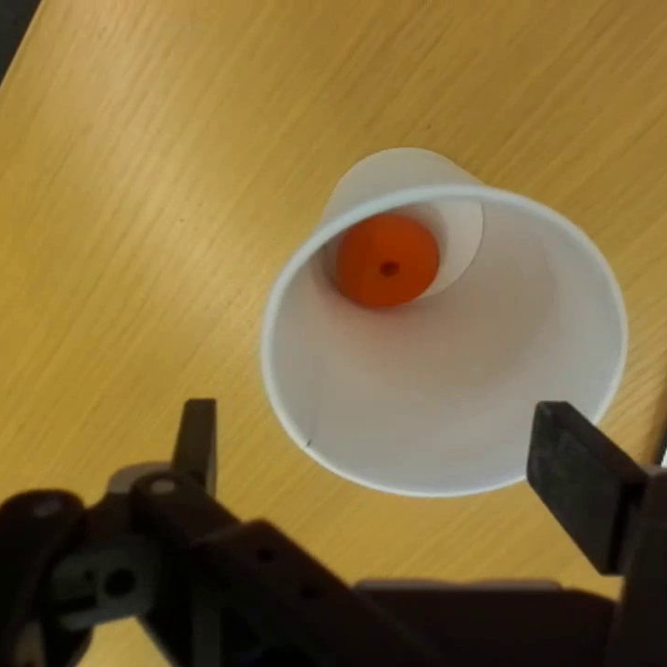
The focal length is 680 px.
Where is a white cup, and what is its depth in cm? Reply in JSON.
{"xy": [406, 385], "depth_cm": 22.0}
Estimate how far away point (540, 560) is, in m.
0.34
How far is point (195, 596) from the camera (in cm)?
9.8
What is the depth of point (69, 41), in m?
0.25
